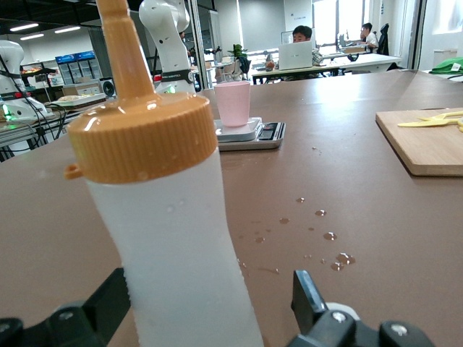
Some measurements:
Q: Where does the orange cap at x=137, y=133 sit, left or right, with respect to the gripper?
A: Pretty sure it's left.
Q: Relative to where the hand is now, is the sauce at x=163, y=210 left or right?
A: Left, as far as I can tell.
